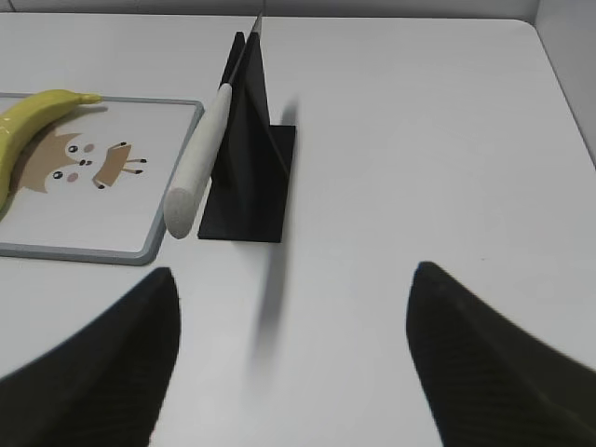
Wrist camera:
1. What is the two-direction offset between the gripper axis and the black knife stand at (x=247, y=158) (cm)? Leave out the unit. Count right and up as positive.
(-3.7, -5.2)
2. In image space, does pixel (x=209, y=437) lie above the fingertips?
no
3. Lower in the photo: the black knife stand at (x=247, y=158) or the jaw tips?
the jaw tips
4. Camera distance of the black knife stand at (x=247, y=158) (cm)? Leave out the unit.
39.5
